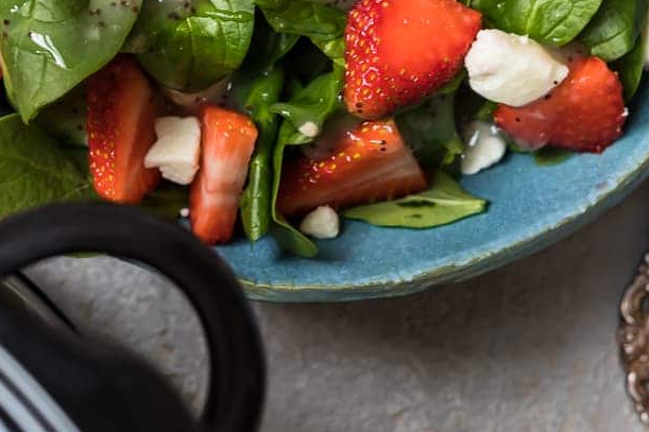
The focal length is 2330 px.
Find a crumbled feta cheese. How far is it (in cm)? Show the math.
Location: (512, 68)
Edge pixels: (466, 56), (562, 79)
Span in the image = sqrt((562 - 466)^2 + (79 - 56)^2) = 99 px
True span: about 2.2 cm
Depth = focal length * true span / span in the image = 2330 * 2.2 / 99 = 51.8 cm
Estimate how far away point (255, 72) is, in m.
0.56
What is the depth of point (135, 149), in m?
0.54
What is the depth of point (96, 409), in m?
0.40
